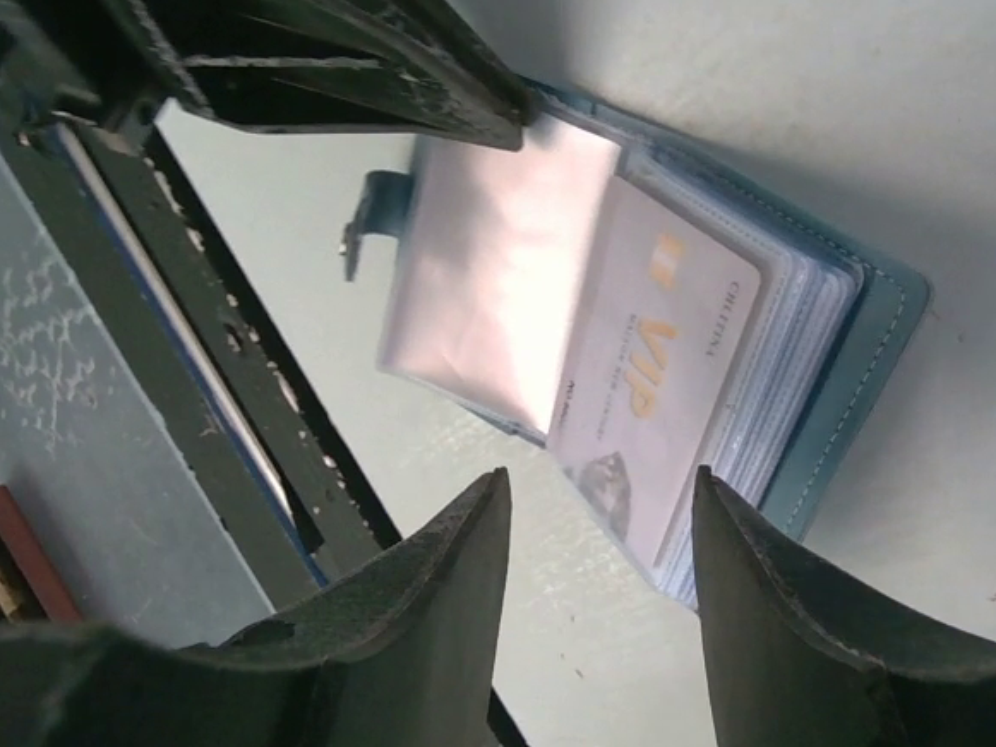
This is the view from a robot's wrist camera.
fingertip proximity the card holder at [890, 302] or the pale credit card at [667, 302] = pale credit card
